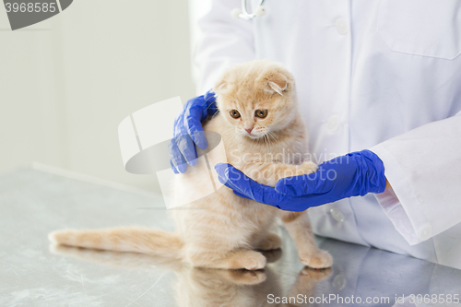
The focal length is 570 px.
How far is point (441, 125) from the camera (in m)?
0.762
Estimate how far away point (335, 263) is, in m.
0.827
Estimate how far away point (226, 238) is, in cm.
82.9
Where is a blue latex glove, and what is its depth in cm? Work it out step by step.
Pixel: (314, 183)
Opposite edges: (226, 185), (383, 174)
Apparent span = sqrt((383 - 226)**2 + (185 - 174)**2) = 157 px
Actual span ~ 21.0 cm
Distance from the camera = focal length * actual span / apparent span = 570 * 21.0 / 157 = 76.2 cm
